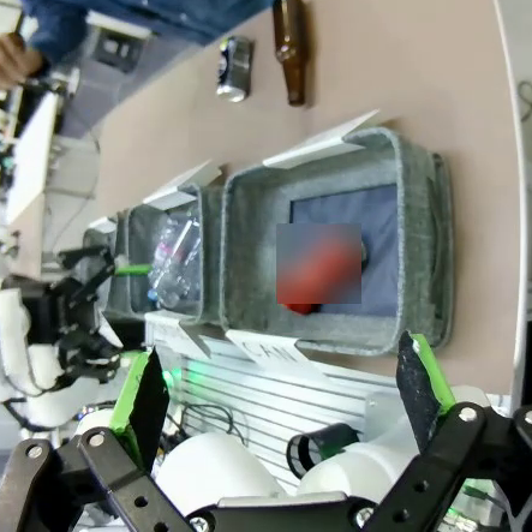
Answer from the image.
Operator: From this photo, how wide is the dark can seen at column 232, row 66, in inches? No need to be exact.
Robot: My estimate is 2 inches.
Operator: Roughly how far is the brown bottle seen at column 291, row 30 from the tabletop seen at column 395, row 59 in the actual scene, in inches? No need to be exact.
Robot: About 7 inches, straight-line.
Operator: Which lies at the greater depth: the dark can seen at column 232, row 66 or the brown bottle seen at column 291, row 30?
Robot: The dark can is the farther one.
